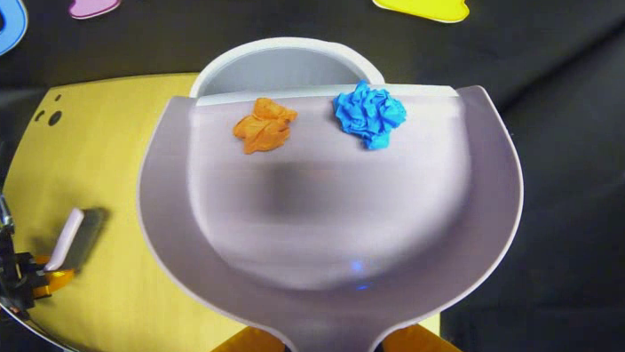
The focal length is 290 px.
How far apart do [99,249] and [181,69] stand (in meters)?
0.467

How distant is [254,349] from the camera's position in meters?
0.092

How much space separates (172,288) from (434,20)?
0.666 metres

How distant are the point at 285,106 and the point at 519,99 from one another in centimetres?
60.6

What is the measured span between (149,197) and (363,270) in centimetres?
12.8

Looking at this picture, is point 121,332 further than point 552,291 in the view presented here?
No

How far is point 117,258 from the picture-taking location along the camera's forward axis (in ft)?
1.379

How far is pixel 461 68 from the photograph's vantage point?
1.580 feet

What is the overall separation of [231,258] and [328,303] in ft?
0.210

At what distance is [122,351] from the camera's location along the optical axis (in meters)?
0.337

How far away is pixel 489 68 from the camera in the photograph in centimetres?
45.6

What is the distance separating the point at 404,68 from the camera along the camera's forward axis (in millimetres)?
518

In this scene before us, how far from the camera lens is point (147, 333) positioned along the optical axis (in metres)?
0.366

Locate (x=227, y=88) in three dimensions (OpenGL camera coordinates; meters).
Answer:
(-0.116, 0.135, -0.358)

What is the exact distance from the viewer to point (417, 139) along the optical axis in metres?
0.170

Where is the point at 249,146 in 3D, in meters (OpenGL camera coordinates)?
(-0.041, 0.022, -0.178)

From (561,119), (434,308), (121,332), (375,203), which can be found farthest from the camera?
(561,119)

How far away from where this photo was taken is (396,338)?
9.6 centimetres

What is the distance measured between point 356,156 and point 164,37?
48.8 centimetres

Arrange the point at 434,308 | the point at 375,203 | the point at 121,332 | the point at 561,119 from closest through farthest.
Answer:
1. the point at 434,308
2. the point at 375,203
3. the point at 121,332
4. the point at 561,119

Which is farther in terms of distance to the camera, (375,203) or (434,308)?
(375,203)

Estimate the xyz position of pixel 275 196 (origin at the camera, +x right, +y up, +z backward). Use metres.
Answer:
(-0.022, -0.014, -0.171)

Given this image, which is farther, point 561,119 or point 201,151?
point 561,119
